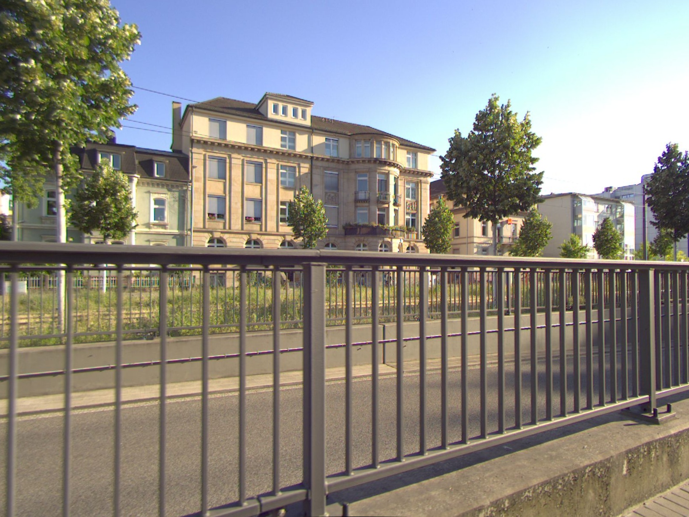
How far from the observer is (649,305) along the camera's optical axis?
284 cm

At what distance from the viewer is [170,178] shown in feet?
127

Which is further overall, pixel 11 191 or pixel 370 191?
pixel 370 191

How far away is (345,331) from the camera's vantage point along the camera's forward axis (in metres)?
7.49

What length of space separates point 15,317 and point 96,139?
7788 millimetres

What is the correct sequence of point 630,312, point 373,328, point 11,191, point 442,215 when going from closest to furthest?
point 630,312
point 373,328
point 442,215
point 11,191

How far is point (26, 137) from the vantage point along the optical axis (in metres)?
6.85

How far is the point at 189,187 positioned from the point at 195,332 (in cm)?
3619

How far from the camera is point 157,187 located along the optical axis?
38.6 meters

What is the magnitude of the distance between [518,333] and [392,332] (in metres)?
3.59

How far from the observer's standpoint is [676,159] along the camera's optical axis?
52.3 feet

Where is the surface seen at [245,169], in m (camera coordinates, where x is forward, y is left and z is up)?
(42.54, 9.78, 8.45)

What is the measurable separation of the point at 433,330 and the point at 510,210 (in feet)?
16.5

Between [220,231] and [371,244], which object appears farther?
[371,244]

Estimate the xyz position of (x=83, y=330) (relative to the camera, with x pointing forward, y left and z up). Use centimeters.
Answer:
(576, 346, -92)

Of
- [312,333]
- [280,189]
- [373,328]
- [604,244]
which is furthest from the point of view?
[280,189]

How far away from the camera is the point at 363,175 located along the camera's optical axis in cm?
4729

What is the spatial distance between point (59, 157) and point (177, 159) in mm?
35031

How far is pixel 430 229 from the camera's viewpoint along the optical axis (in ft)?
94.1

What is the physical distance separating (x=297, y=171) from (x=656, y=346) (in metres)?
43.6

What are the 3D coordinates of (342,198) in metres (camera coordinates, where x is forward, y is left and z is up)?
(47.17, 0.21, 6.43)

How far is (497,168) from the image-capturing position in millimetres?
11072

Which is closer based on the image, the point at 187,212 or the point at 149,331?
the point at 149,331
